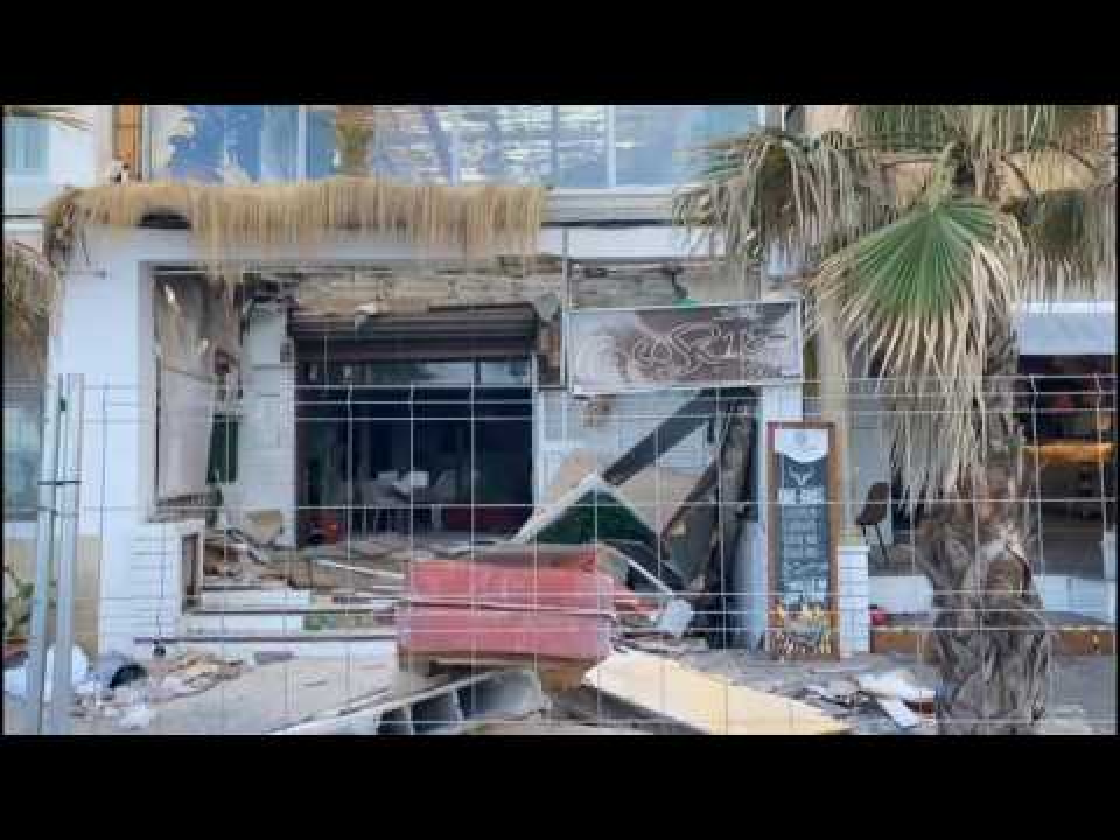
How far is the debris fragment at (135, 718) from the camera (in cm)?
653.9
